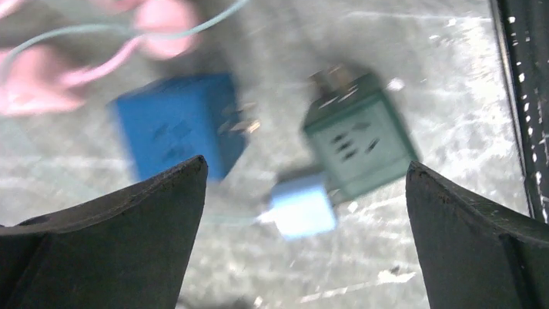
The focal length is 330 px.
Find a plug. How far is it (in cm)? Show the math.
Pixel: (353, 128)
Edge pixels: (311, 146), (395, 109)
Apparent span = sqrt((395 - 311)**2 + (146 - 109)**2) = 92 px
Actual span ~ 5.4 cm
Distance from the camera = focal length * actual span / apparent span = 330 * 5.4 / 92 = 19.4 cm
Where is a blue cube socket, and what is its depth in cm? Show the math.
Pixel: (179, 114)
Edge pixels: (127, 144), (240, 119)
Apparent span = sqrt((240 - 127)**2 + (144 - 119)**2) = 116 px
Actual span ~ 7.3 cm
Distance from the camera = focal length * actual span / apparent span = 330 * 7.3 / 116 = 20.8 cm
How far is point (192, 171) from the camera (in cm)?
12.9
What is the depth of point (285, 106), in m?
0.250
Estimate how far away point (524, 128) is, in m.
0.242
